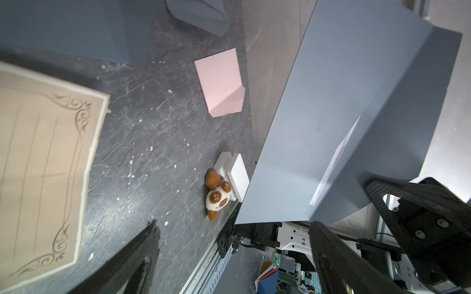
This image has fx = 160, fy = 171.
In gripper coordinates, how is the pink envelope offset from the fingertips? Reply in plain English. 4.3 centimeters to the left, 4.6 centimeters up and 40.3 centimeters forward to reach the pink envelope.
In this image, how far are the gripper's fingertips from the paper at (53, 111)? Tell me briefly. 20.6 centimeters in a straight line.
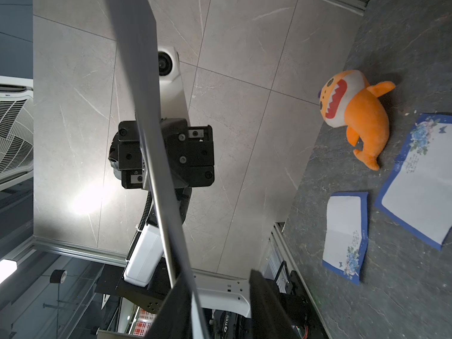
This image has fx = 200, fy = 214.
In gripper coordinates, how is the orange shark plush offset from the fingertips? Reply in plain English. 26.4 centimeters to the right, 0.3 centimeters up and 36.2 centimeters forward to reach the orange shark plush.
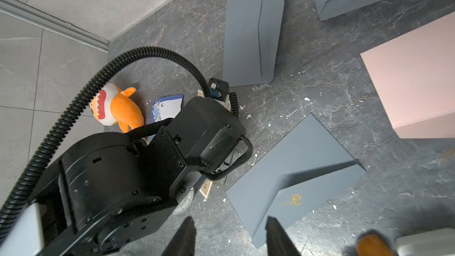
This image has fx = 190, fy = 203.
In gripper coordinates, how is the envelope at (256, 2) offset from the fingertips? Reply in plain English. 4.4 centimeters to the right, 11.9 centimeters up and 38.2 centimeters forward to reach the envelope at (256, 2).
